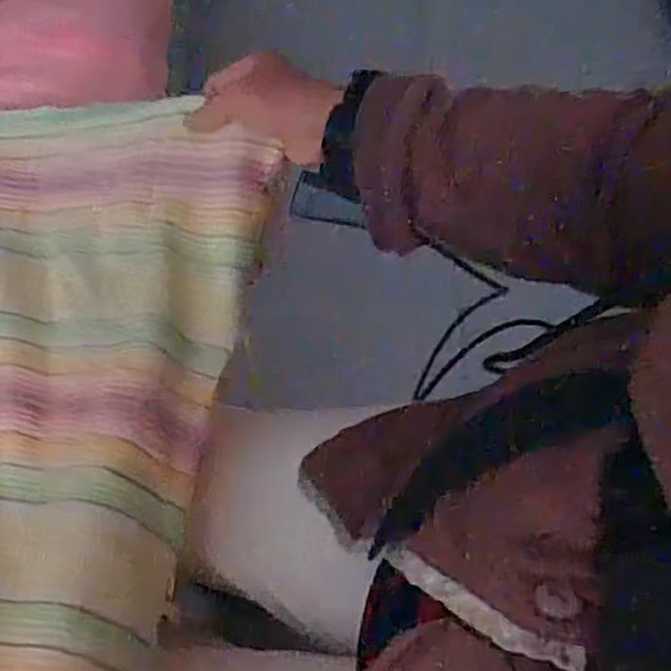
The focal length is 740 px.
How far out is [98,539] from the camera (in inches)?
16.31

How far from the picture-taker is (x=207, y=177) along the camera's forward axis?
21.29 inches

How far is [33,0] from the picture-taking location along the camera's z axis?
2.366 feet

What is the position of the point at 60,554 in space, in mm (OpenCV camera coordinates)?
(-161, 126, 408)

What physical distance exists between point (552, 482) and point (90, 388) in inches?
12.22

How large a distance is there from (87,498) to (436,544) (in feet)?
0.75

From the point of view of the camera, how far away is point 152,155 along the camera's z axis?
0.55m

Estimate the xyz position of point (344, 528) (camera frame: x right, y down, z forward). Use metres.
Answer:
(0.000, 0.119, 0.473)

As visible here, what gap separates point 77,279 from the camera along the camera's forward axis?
1.761ft

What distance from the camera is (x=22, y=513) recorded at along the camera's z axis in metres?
0.43

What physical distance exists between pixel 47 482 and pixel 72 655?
0.366 ft

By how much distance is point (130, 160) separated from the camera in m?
0.56

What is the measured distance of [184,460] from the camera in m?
0.47

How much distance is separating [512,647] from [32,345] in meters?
0.39

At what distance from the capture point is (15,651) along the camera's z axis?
364 mm

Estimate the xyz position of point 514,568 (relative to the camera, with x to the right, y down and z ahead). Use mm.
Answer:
(54, 74, 256)

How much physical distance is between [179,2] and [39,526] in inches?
19.11

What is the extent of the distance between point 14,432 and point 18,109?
0.32 meters
